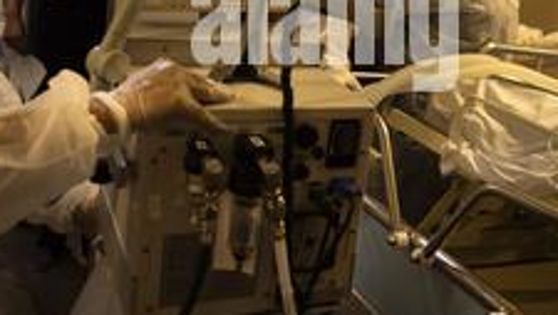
range to the white surgical glove seen at column 169, row 97 ... 1.4 m.
point column 135, row 254 camera distance ... 1.5 m.
point column 338, row 172 camera depth ... 1.6 m.
